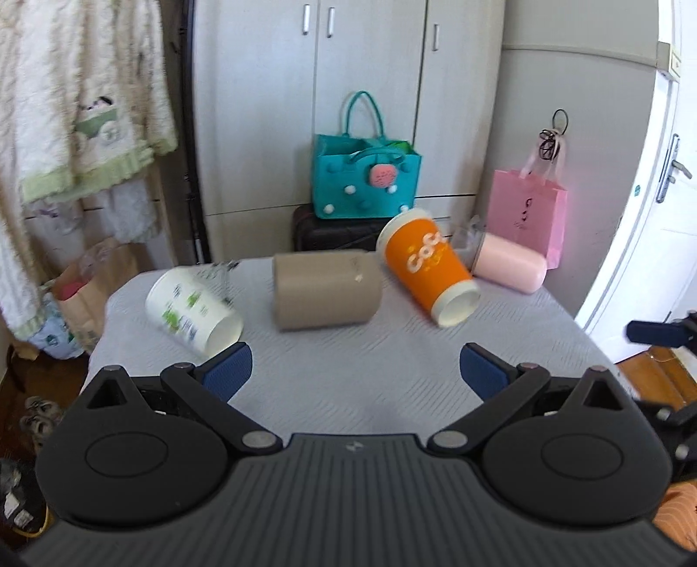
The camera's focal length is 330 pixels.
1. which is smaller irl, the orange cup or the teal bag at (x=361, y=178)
The orange cup.
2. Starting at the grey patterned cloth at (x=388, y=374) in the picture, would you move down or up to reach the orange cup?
Up.
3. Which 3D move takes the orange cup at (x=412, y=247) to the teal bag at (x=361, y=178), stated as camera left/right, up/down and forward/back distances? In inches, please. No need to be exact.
2 inches left, 9 inches up, 18 inches forward.
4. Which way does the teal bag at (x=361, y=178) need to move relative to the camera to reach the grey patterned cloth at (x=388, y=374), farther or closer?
Closer.
